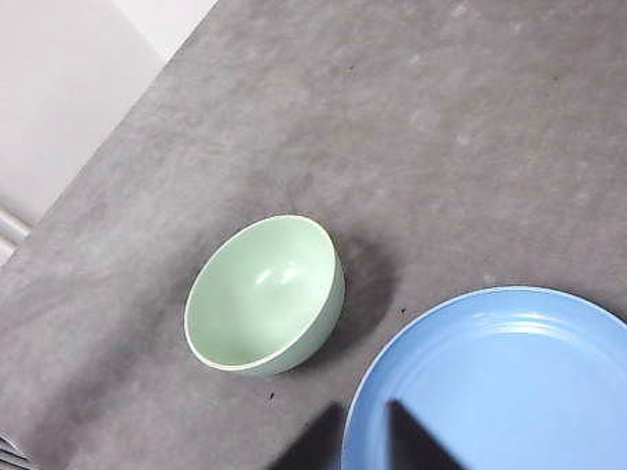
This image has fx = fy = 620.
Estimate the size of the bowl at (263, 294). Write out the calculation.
Real size ≈ 13.4 cm
Edges: (203, 364), (330, 236)
Apparent size = √((330 - 203)² + (364 - 236)²) = 180 px
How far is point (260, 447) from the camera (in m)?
0.455
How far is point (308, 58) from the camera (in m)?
0.703
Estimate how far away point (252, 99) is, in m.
0.710
